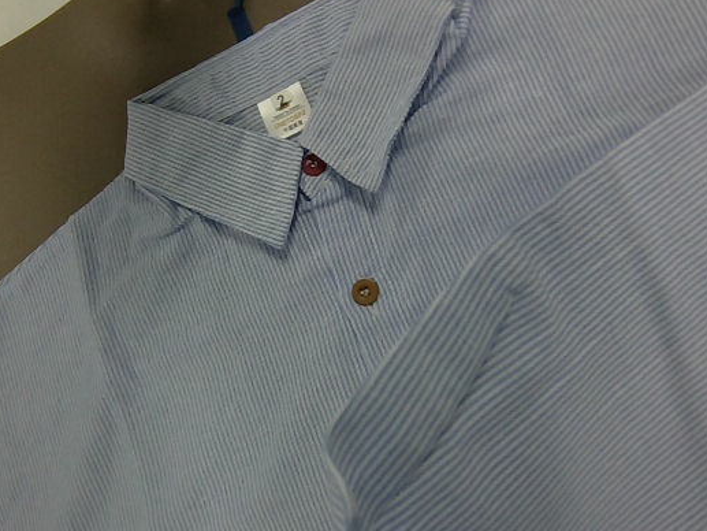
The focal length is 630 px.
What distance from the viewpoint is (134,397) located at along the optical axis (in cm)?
33.2

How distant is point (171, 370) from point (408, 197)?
0.15 m

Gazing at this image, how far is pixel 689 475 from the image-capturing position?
239mm

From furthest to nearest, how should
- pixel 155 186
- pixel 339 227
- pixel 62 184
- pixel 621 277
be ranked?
pixel 62 184, pixel 155 186, pixel 339 227, pixel 621 277

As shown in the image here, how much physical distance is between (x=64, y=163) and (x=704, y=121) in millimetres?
323

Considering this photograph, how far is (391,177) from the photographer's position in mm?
307

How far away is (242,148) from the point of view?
13.03 inches

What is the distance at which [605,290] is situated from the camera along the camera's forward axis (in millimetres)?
248

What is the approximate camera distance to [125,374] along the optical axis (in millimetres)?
334

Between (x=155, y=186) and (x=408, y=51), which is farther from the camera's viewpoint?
(x=155, y=186)

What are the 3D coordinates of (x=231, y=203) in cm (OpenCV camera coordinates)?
(-6.4, -3.3, 32.9)

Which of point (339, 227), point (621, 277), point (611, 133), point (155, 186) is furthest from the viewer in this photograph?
point (155, 186)

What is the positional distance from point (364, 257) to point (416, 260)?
2.5 centimetres

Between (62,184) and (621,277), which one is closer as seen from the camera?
(621,277)

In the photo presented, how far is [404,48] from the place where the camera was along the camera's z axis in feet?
1.00

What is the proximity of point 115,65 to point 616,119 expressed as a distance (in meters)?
0.27

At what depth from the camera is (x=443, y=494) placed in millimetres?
206

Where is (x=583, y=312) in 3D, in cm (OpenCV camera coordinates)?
(8.7, 1.8, 24.5)

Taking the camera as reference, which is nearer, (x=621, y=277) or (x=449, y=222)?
(x=621, y=277)

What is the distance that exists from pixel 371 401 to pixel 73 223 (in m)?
0.23

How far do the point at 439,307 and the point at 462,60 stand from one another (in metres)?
0.15

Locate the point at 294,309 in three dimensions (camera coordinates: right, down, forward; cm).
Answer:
(-2.9, 2.2, 31.4)

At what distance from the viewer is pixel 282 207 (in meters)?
0.32
